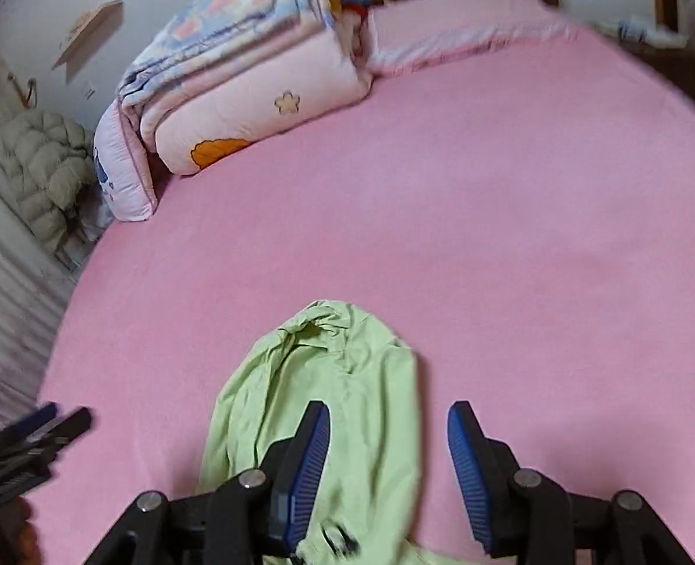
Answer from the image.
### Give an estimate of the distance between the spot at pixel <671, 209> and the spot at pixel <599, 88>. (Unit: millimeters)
382mm

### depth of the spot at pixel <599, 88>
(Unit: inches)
19.8in

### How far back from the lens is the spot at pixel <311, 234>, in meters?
0.533m

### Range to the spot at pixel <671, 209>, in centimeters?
29.6cm

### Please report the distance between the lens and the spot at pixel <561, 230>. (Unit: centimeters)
35.5cm

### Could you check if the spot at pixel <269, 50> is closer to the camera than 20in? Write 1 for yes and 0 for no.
0

